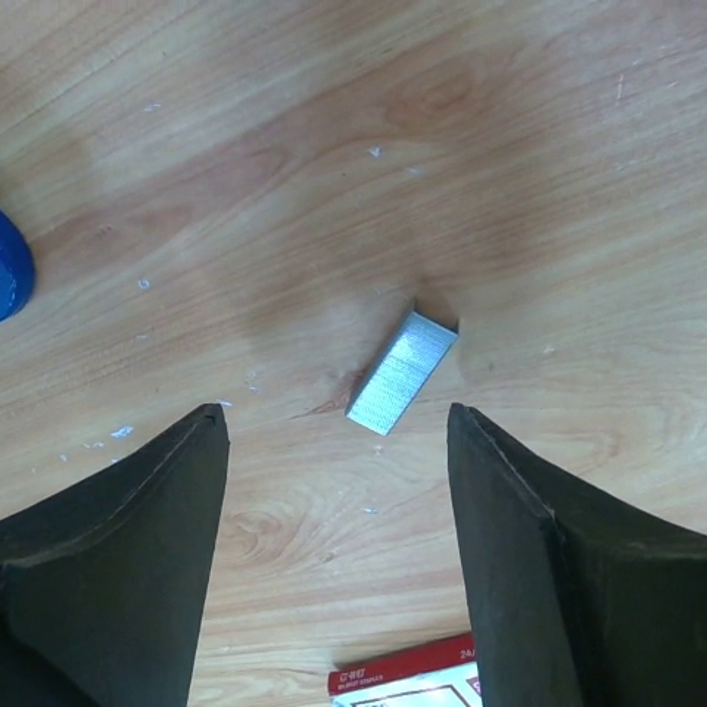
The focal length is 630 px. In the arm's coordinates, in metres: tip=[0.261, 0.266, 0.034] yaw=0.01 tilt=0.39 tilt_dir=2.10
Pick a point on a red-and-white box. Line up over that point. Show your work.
Red-and-white box: pixel (423, 676)
Where the gripper would land: (331, 377)
Gap right in the image ≈ 0.032 m
Gap up in the image ≈ -0.110 m
Image right, in the arm's axes = (cos(yaw), sin(yaw)) = (cos(0.01), sin(0.01)) = (1.000, 0.010)
Image up, in the arm's axes = (-sin(yaw), cos(yaw)) = (-0.010, 1.000)
Move = gap right * image right + gap up * image up = 0.032 * (1.000, 0.010) + (-0.110) * (-0.010, 1.000) = (0.033, -0.110) m
Target = tip + move = (0.261, 0.266) + (0.033, -0.110) = (0.294, 0.156) m
Length of the move = sqrt(0.033^2 + (-0.110)^2) = 0.115 m
Lined up already (within 0.02 m)? 0.115 >= 0.02, so no
